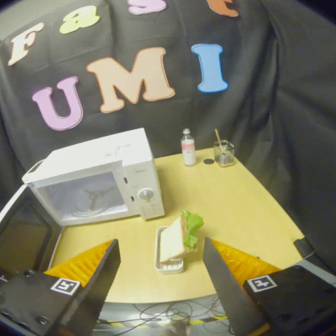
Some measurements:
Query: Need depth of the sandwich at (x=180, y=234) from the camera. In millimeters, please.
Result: Depth: 383 mm.
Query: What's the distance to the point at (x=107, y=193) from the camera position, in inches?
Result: The camera is 24.7 in from the point at (x=107, y=193).
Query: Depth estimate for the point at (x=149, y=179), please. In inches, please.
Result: 18.1 in from the camera.
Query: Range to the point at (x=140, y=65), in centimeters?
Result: 62.2 cm from the camera.
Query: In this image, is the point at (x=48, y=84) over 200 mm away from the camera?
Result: Yes.
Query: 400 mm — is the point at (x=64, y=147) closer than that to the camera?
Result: No.
